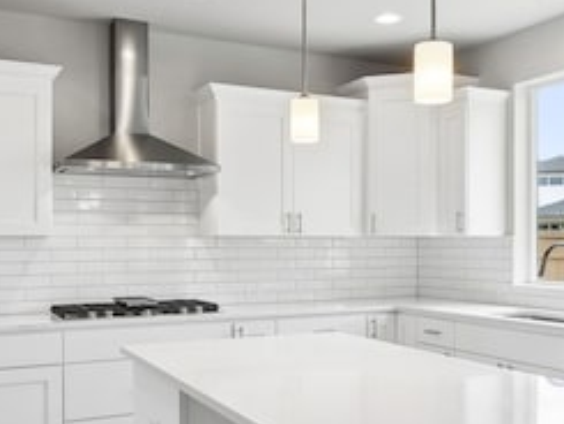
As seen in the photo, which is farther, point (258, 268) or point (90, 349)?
point (258, 268)

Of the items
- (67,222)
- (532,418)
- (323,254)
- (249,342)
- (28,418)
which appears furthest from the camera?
(323,254)

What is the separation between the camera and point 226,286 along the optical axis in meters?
5.01

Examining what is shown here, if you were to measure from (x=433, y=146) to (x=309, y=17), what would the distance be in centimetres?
120

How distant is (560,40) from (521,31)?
36cm

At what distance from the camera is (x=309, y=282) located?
532 centimetres

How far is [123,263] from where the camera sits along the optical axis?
4696mm

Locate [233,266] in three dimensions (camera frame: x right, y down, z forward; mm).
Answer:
(-325, 379, 5040)

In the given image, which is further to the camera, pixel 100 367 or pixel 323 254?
pixel 323 254

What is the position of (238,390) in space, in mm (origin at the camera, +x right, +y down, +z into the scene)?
(-121, 506, 2053)

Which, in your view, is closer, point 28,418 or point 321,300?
point 28,418

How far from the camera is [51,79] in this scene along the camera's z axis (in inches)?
169

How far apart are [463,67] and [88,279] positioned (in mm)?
3010

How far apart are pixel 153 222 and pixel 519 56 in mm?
2619

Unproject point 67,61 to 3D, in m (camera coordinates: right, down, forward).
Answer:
(-1.30, -0.91, 4.62)

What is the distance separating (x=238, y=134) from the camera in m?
4.72

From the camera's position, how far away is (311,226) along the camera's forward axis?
16.2 ft

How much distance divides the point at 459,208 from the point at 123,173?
2.17m

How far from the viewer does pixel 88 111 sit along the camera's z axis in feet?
15.3

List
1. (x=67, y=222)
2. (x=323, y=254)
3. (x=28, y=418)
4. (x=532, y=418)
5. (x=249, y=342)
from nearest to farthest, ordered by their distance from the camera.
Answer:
(x=532, y=418), (x=249, y=342), (x=28, y=418), (x=67, y=222), (x=323, y=254)

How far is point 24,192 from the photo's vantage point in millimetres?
4159

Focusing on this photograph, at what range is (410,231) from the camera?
498 cm

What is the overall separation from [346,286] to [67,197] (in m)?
2.09
